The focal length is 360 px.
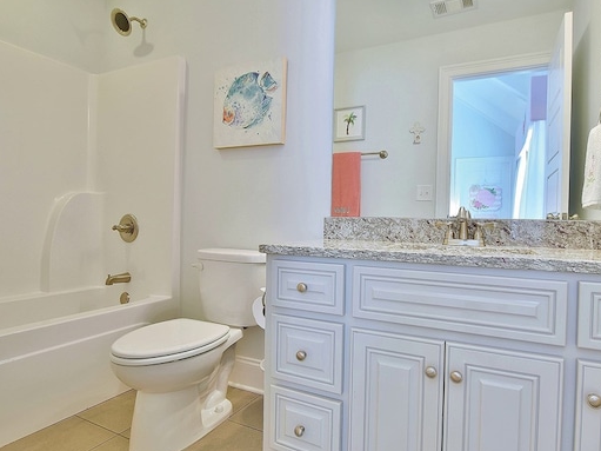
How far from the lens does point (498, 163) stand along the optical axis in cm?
135

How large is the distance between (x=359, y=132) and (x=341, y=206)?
0.36m

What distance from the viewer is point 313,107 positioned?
176 centimetres

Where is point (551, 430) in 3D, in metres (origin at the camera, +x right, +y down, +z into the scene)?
(0.61, 0.50, 0.85)

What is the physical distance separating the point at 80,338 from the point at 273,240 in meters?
1.01

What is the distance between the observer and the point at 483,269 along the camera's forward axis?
916 millimetres

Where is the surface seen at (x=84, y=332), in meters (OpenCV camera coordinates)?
(-1.02, 0.51, 1.74)

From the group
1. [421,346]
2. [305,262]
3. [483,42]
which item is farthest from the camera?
[483,42]

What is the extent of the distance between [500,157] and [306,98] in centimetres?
94

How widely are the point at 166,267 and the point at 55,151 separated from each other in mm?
1057

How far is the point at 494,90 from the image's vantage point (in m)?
1.38

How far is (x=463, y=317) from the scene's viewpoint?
3.08 feet

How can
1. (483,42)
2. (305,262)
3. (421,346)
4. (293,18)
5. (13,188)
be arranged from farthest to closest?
1. (13,188)
2. (293,18)
3. (483,42)
4. (305,262)
5. (421,346)

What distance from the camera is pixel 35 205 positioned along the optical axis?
2231 millimetres

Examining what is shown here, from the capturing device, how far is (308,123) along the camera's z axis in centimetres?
177

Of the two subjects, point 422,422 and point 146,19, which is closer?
point 422,422

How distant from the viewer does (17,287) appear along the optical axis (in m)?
2.14

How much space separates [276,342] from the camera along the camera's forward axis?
1.23 meters

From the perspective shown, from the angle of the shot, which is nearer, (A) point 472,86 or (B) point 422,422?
(B) point 422,422

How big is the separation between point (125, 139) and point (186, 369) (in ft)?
5.31

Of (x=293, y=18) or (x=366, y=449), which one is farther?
(x=293, y=18)

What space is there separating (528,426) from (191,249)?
182cm

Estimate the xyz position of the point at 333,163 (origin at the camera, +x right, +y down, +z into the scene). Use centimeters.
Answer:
(16, -31, 172)
